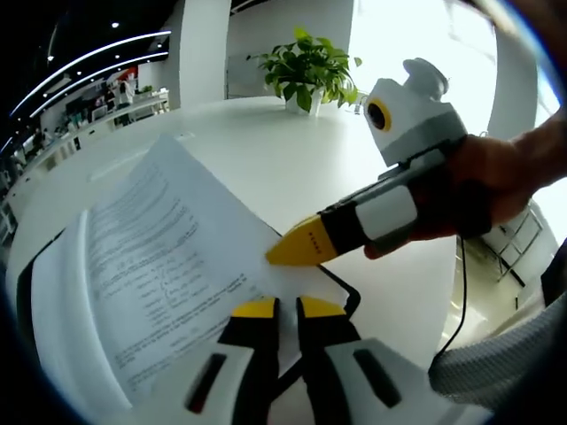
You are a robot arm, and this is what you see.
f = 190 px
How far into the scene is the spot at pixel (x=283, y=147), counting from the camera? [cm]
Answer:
35.1
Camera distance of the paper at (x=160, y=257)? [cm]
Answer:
13.1
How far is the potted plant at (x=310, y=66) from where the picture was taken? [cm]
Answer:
45.9
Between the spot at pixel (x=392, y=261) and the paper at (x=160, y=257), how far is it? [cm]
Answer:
21.9
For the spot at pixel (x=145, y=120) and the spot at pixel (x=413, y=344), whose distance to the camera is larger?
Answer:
spot at pixel (x=145, y=120)
